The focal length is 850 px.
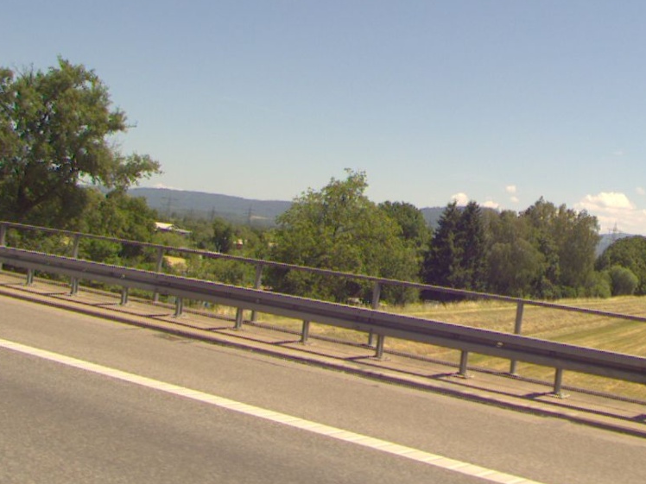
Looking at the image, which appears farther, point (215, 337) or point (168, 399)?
point (215, 337)

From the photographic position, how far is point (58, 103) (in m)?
64.0

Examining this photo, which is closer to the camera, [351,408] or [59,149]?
[351,408]

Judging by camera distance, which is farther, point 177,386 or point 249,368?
point 249,368

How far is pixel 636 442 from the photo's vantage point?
8192 millimetres

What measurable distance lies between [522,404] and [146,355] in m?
4.58

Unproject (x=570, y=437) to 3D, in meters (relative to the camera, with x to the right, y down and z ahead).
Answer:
(2.43, 1.85, 8.07)

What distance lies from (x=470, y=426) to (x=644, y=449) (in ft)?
5.64

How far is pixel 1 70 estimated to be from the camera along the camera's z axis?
204ft

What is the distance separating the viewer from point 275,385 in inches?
374

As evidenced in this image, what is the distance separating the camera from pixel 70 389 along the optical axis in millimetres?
8141

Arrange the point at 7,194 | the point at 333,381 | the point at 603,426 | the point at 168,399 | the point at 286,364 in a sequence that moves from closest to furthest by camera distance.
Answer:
the point at 168,399 < the point at 603,426 < the point at 333,381 < the point at 286,364 < the point at 7,194

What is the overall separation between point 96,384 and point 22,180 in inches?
2262

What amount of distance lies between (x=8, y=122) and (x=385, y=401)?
205 ft

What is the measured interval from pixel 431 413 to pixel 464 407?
2.76ft

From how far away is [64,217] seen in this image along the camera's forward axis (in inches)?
2449

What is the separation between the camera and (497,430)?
8.13 meters

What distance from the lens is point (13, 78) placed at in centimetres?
6166

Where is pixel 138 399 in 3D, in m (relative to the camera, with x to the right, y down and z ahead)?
(-1.62, 1.36, 7.97)

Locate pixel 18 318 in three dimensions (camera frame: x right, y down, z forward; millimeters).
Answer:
(-4252, 1070, 12924)

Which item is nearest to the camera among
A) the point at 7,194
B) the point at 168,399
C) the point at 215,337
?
the point at 168,399

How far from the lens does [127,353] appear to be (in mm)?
10705

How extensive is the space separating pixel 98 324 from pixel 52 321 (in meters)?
0.62
